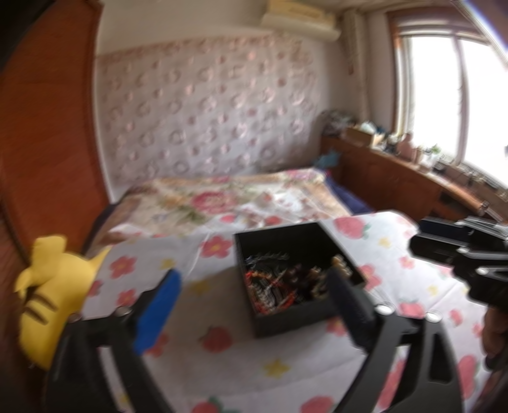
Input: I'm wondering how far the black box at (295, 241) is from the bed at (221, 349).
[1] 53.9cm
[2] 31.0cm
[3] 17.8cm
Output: 3
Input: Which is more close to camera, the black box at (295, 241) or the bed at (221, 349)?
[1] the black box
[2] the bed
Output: 2
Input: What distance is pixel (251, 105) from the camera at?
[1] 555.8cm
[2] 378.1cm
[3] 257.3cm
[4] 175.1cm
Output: 4
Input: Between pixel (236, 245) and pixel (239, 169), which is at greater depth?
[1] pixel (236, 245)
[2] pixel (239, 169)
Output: 2
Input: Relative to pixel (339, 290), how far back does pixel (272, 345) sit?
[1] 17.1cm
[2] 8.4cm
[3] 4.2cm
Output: 2
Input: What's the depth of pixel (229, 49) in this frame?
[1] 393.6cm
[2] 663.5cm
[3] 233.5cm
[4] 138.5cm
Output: 4
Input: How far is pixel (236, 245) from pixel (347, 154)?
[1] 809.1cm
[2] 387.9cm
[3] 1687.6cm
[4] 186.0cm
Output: 4
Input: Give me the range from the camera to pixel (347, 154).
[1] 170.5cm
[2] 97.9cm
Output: 1
